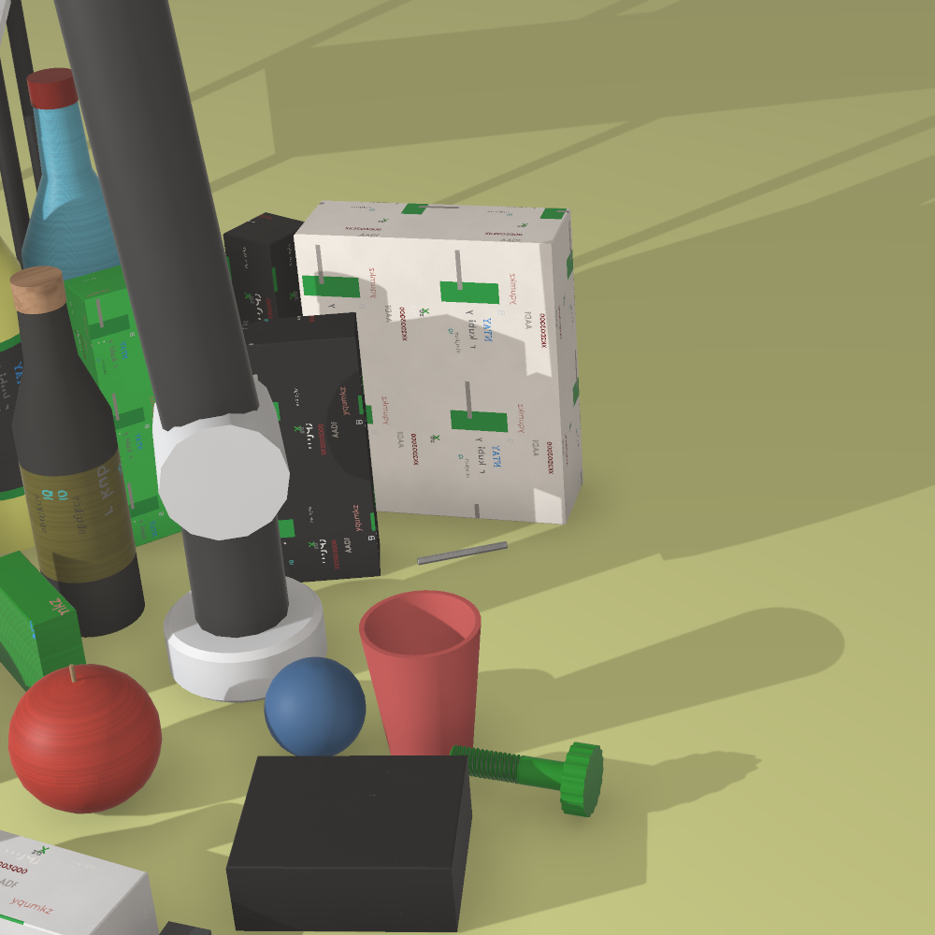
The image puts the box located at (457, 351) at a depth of 1.3 m.
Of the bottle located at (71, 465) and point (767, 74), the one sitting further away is point (767, 74).
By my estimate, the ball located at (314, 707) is 1.1 m from the camera.
